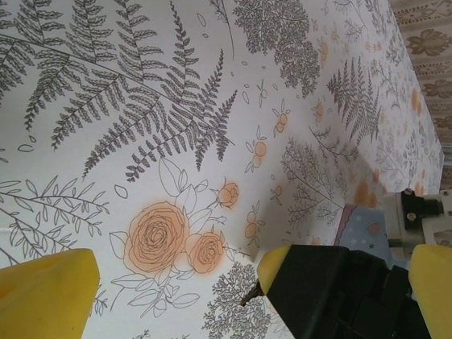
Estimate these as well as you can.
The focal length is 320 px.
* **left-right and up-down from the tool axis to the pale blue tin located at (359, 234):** Right 117 mm / down 157 mm.
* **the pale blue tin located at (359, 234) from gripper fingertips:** 272 mm.
